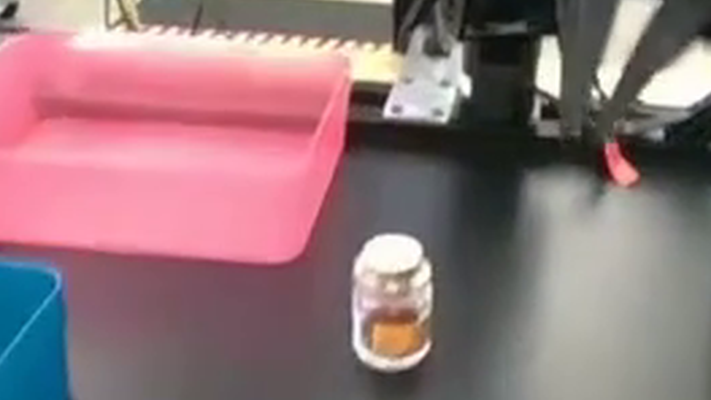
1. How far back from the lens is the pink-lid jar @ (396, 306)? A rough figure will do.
Around 44 cm.
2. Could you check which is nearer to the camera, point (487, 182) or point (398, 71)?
Point (487, 182).
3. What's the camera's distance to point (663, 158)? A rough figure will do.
Around 64 cm.
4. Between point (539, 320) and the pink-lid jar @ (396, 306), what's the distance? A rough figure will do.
Around 10 cm.
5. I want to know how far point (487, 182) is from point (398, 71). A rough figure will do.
Around 17 cm.
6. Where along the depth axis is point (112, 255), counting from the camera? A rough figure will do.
Around 55 cm.
